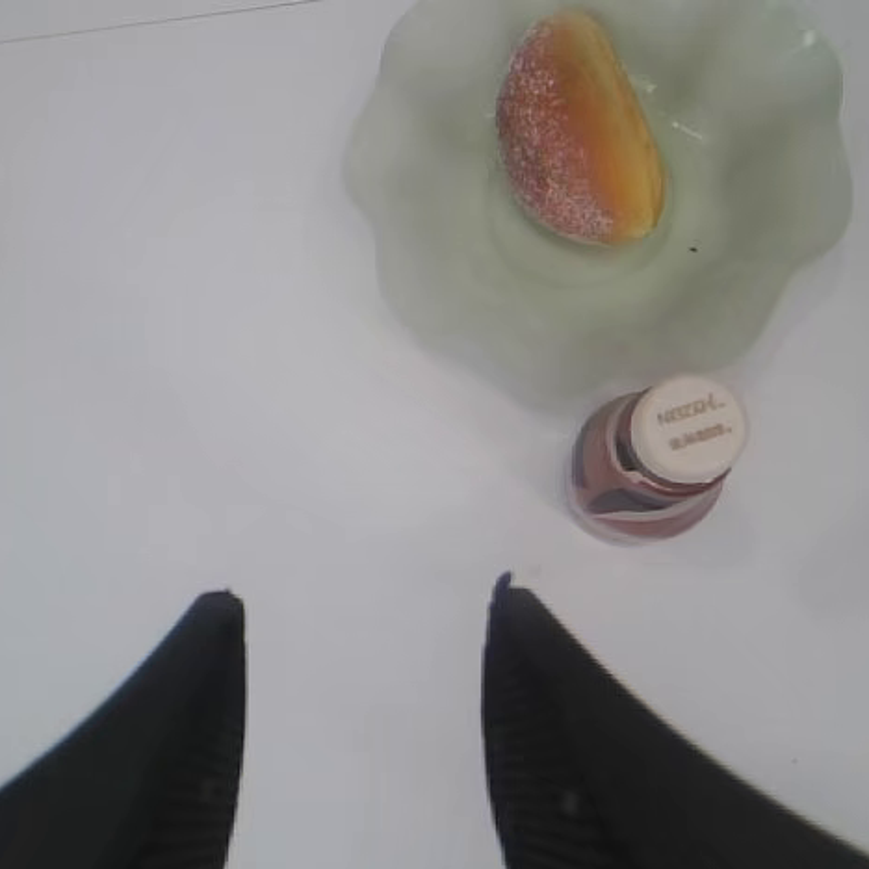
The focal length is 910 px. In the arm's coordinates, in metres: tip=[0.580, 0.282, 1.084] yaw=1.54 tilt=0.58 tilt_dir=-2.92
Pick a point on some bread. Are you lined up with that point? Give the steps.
Bread: pixel (582, 166)
Going straight down, the gripper lands at: (461, 612)
Offset right in the picture ≈ 0.056 m
Offset up in the picture ≈ 0.193 m
Picture right, in the arm's axes = (cos(yaw), sin(yaw)) = (cos(1.54), sin(1.54)) = (0.031, 1.000)
Picture up, in the arm's axes = (-sin(yaw), cos(yaw)) = (-1.000, 0.031)
Move = offset right · picture right + offset up · picture up = 0.056 · (0.031, 1.000) + 0.193 · (-1.000, 0.031) = (-0.191, 0.062) m
Goal = tip + move = (0.580, 0.282) + (-0.191, 0.062) = (0.389, 0.344) m
Length of the move = √((-0.191)² + 0.062²) = 0.201 m
Lined up (within 0.02 m)? 0.201 ≥ 0.02, so no
